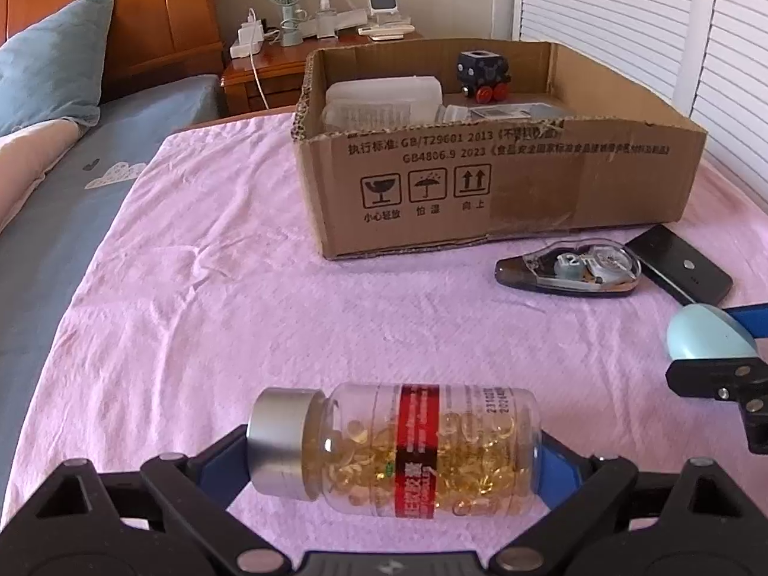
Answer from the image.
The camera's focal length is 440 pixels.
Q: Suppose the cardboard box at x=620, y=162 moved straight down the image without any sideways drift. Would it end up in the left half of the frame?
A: No.
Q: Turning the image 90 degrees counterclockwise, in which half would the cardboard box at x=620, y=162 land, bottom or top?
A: Top.
